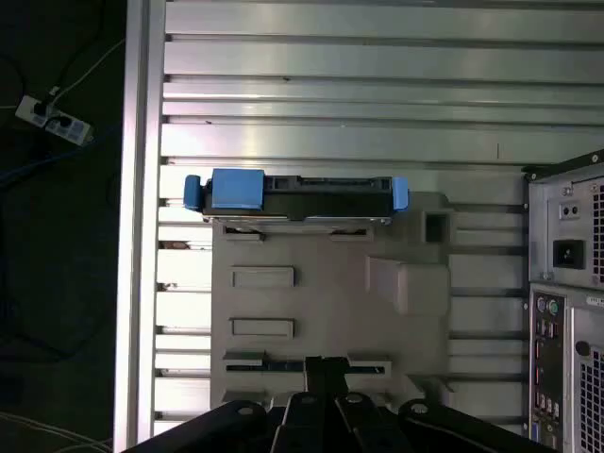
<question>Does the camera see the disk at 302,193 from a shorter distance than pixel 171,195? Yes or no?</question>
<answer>Yes</answer>
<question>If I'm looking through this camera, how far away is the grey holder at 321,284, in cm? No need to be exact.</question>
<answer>34 cm</answer>
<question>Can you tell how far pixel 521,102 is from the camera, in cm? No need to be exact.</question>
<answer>36 cm</answer>
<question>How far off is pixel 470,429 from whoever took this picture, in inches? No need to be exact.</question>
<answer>4 in</answer>
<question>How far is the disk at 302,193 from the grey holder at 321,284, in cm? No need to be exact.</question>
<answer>16 cm</answer>
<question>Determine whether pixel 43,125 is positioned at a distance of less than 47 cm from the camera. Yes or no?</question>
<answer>No</answer>
